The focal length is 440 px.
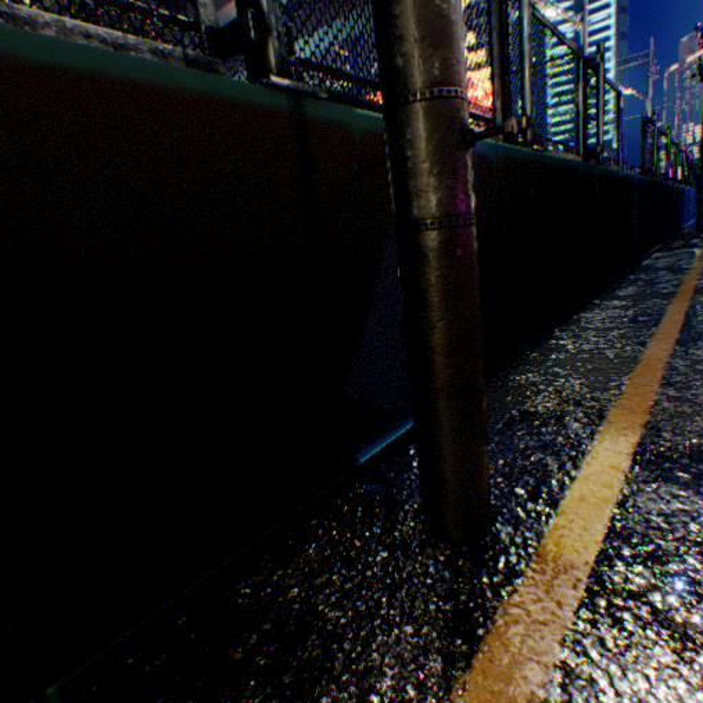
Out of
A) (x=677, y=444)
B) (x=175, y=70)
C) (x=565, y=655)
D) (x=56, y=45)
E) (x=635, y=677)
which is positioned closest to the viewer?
(x=635, y=677)

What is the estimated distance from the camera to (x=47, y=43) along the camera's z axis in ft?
3.15

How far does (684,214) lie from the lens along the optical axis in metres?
15.1

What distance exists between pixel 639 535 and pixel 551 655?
49 centimetres

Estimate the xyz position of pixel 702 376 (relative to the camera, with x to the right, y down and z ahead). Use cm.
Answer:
(178, 13, 219)

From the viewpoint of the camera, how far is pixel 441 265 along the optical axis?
106 centimetres

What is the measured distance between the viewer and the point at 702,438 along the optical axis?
1619mm

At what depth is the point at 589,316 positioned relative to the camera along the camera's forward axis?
150 inches

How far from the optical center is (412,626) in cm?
101

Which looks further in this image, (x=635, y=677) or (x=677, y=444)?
(x=677, y=444)

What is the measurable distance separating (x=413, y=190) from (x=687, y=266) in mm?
6717

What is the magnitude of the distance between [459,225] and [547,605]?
2.98ft

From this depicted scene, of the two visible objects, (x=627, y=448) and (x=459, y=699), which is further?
(x=627, y=448)

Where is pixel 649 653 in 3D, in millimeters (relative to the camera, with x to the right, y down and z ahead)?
(597, 604, 865)

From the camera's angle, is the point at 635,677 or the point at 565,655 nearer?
the point at 635,677

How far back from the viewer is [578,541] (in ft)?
3.92

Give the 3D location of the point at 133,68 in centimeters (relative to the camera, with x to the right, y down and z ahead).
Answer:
(-52, -68, 109)

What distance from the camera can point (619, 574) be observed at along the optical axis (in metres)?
1.06

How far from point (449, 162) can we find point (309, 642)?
1.14 meters

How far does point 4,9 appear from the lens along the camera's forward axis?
109 cm

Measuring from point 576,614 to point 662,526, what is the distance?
0.44 m

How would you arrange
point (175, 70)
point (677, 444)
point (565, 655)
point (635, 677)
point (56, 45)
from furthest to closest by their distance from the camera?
point (677, 444)
point (175, 70)
point (56, 45)
point (565, 655)
point (635, 677)

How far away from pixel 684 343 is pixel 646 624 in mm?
2437
